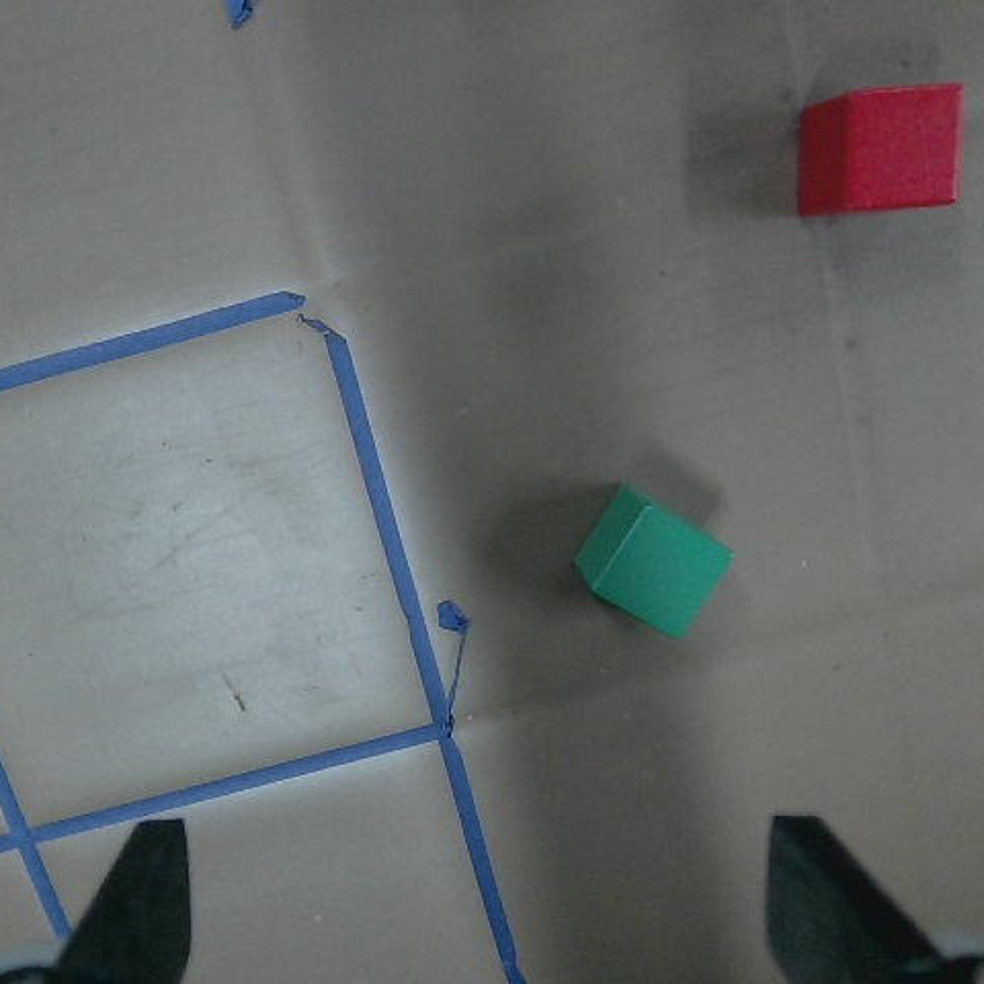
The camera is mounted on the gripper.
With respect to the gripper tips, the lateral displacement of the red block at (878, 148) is 7.2 inches right.
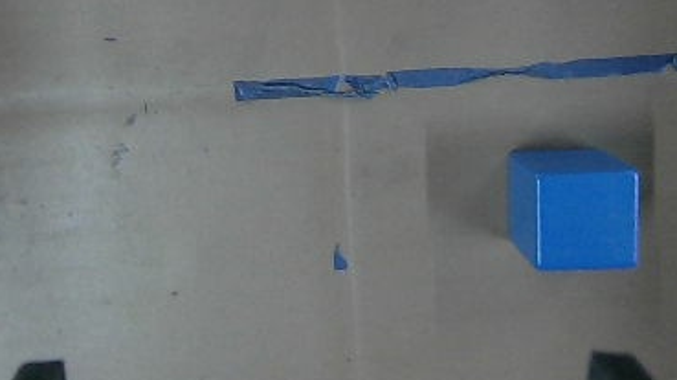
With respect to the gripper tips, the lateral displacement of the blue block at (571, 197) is 5.3 inches right.
